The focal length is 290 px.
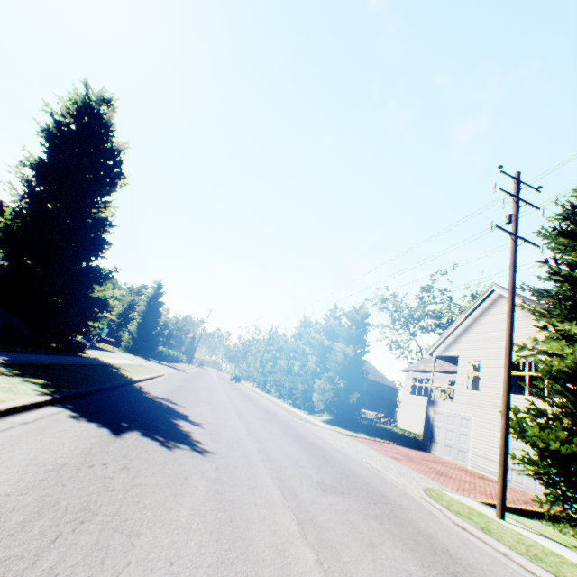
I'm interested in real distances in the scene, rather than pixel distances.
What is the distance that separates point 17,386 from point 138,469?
3658 mm

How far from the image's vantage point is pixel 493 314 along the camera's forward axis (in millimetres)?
18594

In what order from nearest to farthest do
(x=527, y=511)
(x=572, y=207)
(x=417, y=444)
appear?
(x=527, y=511) < (x=572, y=207) < (x=417, y=444)

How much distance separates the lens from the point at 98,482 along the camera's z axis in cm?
325

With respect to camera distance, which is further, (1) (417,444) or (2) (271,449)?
(1) (417,444)

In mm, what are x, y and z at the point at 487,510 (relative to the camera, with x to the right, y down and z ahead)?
(5717, 6391, 8297)

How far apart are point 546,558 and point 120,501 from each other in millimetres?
7686

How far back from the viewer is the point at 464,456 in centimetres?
1700

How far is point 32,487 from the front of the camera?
2.79m

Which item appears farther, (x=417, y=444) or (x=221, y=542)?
(x=417, y=444)

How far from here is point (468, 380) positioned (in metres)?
18.7

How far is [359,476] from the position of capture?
7781 mm

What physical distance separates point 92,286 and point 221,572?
53.7ft

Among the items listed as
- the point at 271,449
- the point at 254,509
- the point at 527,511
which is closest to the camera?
the point at 254,509

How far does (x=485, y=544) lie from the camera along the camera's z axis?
553cm

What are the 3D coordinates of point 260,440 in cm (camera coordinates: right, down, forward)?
(-82, 439, 834)

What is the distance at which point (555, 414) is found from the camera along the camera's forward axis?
9.34 m

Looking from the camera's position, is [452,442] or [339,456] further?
[452,442]

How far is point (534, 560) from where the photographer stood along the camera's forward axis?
202 inches

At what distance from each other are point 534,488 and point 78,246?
25.0 metres

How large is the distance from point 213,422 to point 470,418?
53.8ft

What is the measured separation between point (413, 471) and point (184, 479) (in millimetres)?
11779

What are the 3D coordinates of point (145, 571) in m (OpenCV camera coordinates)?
(-1.09, 2.15, 2.19)
